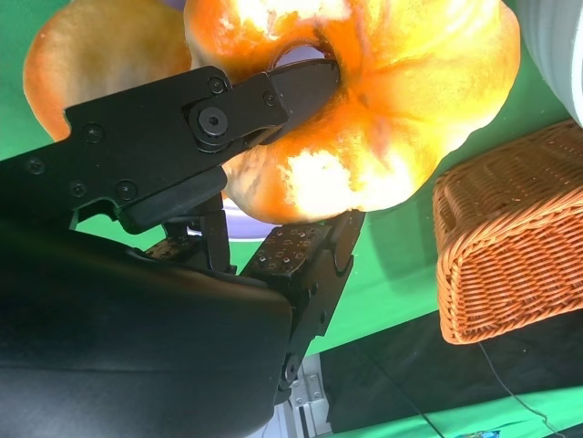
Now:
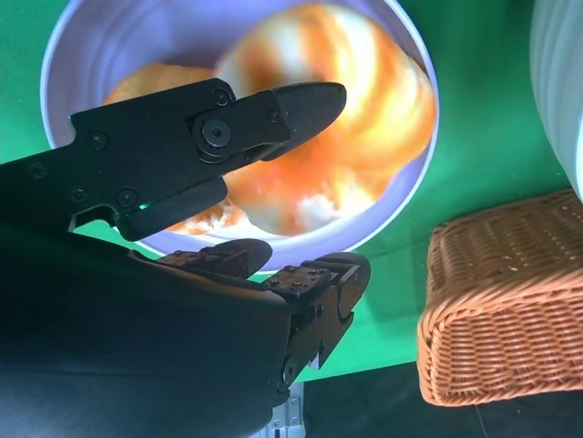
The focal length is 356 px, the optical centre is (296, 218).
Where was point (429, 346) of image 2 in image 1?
[449, 283]
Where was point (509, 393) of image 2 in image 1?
[521, 322]
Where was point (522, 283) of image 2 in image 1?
[527, 209]
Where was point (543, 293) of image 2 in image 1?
[546, 215]
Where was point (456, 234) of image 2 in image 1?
[458, 180]
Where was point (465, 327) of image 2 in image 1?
[472, 270]
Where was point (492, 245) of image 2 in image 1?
[493, 183]
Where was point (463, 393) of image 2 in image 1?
[479, 329]
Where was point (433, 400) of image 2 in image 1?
[453, 339]
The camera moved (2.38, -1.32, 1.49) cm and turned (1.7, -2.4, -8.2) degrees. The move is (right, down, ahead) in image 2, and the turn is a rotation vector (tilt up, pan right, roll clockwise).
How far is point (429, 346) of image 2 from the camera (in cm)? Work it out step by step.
In image 1: (449, 283)
Lens distortion: small
With the camera's turn undone = (449, 283) rotated by (-1.7, 2.4, 8.2) degrees = (456, 318)
Shift in y = 318 - 346 = -28 px
Pixels from centre = 318 - 218 = 100 px
Depth = (focal length * move down - pixels from centre * move ahead) / shift = (356 * (-1.32) - 100 * 1.49) / (-28) = (-469.92 - 149) / (-28) = -618.92 / (-28) = 22.1 cm
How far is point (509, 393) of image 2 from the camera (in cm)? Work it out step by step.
In image 1: (521, 322)
Lens distortion: small
With the camera's turn undone = (521, 322) rotated by (-1.7, 2.4, 8.2) degrees = (526, 370)
Shift in y = 370 - 393 = -23 px
Pixels from centre = 370 - 218 = 152 px
Depth = (focal length * move down - pixels from centre * move ahead) / shift = (356 * (-1.32) - 152 * 1.49) / (-23) = (-469.92 - 226.48) / (-23) = -696.4 / (-23) = 30.3 cm
